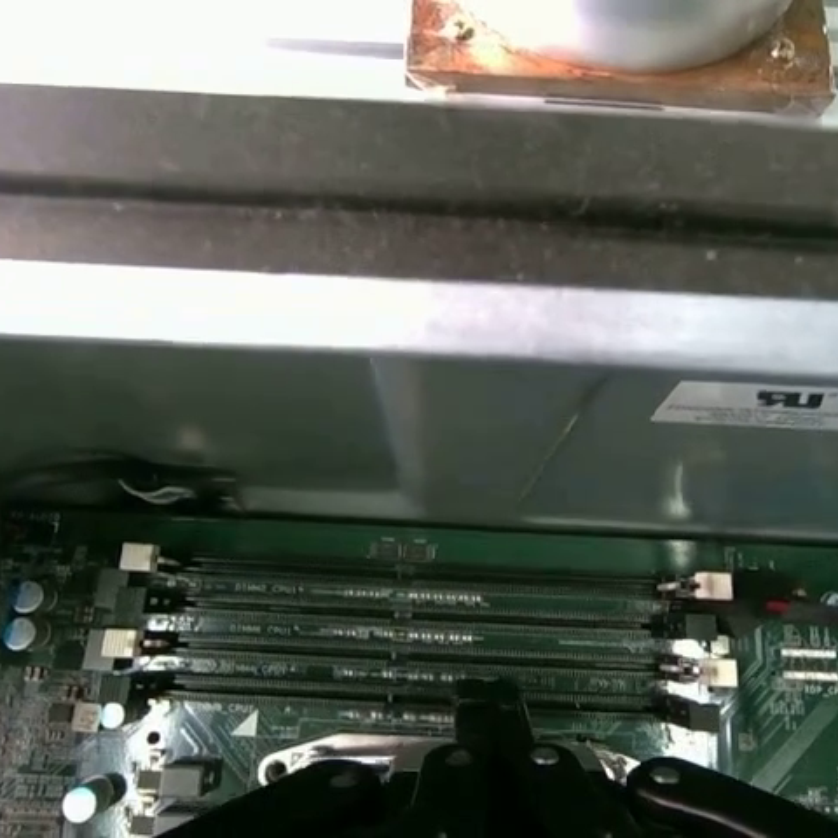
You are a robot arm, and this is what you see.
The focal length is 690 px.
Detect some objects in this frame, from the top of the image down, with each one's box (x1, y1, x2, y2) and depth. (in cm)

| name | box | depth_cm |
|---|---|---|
| copper heatsink | [407, 0, 835, 115] | 25.0 |
| cylindrical capacitor | [12, 580, 56, 615] | 17.3 |
| black memory slot | [147, 609, 655, 653] | 18.0 |
| cylindrical capacitor | [3, 616, 51, 651] | 17.1 |
| black memory slot | [147, 651, 656, 691] | 17.8 |
| black memory slot | [161, 676, 655, 714] | 17.5 |
| black memory slot | [159, 688, 642, 733] | 17.5 |
| cylindrical capacitor | [100, 702, 127, 730] | 16.6 |
| cylindrical capacitor | [61, 773, 127, 824] | 16.1 |

